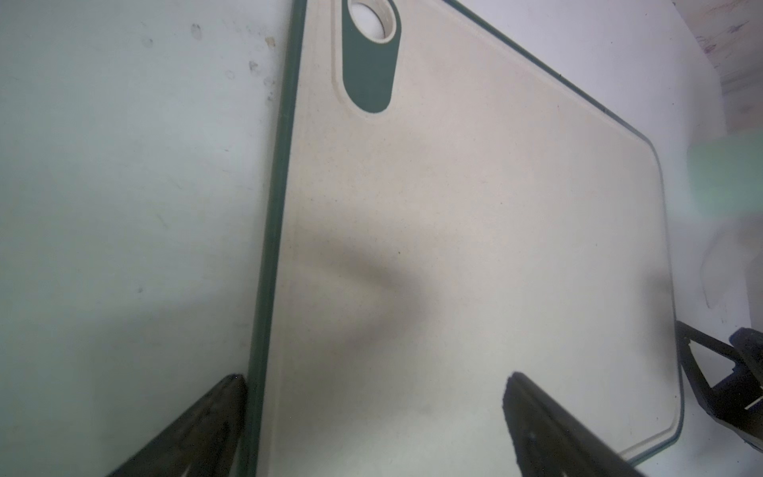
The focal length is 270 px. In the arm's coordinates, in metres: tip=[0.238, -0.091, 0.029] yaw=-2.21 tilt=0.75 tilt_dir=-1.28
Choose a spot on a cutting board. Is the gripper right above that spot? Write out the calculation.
Cutting board: pixel (465, 255)
Spot straight below the gripper: (357, 369)
Gap right in the image ≈ 0.063 m
Gap up in the image ≈ 0.044 m
Image right, in the arm's axes = (cos(yaw), sin(yaw)) = (cos(-2.21), sin(-2.21)) = (-0.597, -0.803)
Image up, in the arm's axes = (-sin(yaw), cos(yaw)) = (0.803, -0.597)
Move = gap right × image right + gap up × image up = 0.063 × (-0.597, -0.803) + 0.044 × (0.803, -0.597) = (-0.002, -0.077) m
Target = tip + move = (0.238, -0.091) + (-0.002, -0.077) = (0.236, -0.168) m
Distance to move = √((-0.002)² + (-0.077)²) = 0.077 m
Lined up (within 0.02 m)? 0.077 ≥ 0.02, so no
